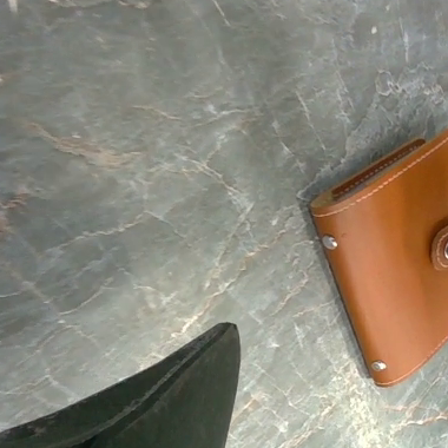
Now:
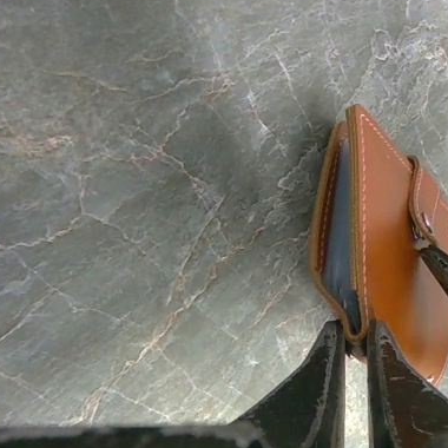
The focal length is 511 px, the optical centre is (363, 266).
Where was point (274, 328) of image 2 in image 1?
[292, 317]
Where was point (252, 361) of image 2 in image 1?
[274, 344]
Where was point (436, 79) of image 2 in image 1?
[434, 111]
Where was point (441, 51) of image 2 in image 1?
[438, 87]
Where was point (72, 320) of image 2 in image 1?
[133, 294]
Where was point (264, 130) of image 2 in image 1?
[286, 151]
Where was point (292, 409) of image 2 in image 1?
on the gripper
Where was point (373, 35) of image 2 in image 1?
[377, 76]
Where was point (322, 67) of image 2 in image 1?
[334, 101]
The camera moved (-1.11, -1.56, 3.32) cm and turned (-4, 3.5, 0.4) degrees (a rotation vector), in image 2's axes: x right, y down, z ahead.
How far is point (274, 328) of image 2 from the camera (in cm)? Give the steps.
In image 1: (292, 317)
Lens distortion: small
With the camera's turn undone = (292, 317) rotated by (4, -3.5, -0.4) degrees = (260, 282)
Shift in y = 282 - 328 = -46 px
Pixels from centre = 282 - 266 = 16 px
Depth = (focal length * move down - pixels from centre * move ahead) / shift = (511 * (-1.56) - 16 * 3.32) / (-46) = (-797.16 - 53.12) / (-46) = -850.28 / (-46) = 18.5 cm
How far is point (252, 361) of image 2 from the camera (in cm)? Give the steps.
In image 1: (274, 344)
Lens distortion: small
With the camera's turn undone = (274, 344) rotated by (4, -3.5, -0.4) degrees = (243, 309)
Shift in y = 309 - 361 = -52 px
Pixels from centre = 309 - 266 = 43 px
Depth = (focal length * move down - pixels from centre * move ahead) / shift = (511 * (-1.56) - 43 * 3.32) / (-52) = (-797.16 - 142.76) / (-52) = -939.92 / (-52) = 18.1 cm
